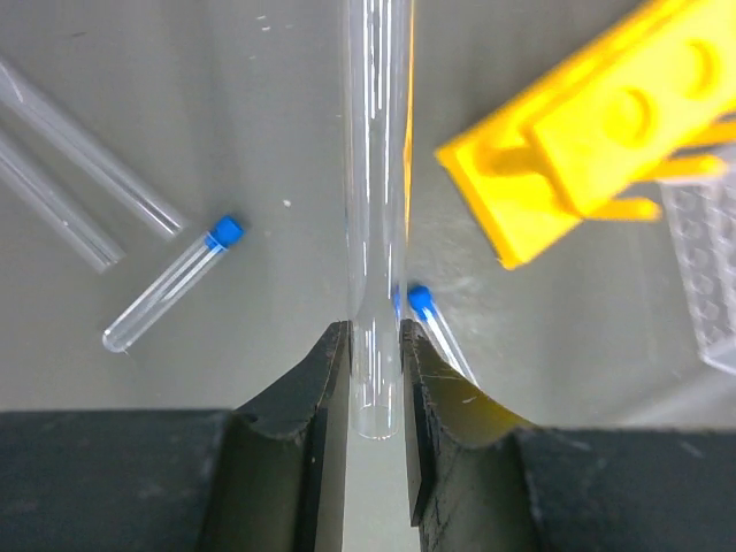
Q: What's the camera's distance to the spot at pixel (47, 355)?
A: Approx. 22.0 cm.
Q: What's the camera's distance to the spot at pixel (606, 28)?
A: Approx. 25.0 cm.
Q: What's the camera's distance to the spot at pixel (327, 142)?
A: Approx. 23.1 cm.
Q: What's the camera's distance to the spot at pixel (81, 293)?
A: Approx. 21.8 cm.
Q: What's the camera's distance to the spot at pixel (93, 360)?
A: Approx. 22.5 cm.
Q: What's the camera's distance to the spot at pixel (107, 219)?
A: Approx. 21.5 cm.
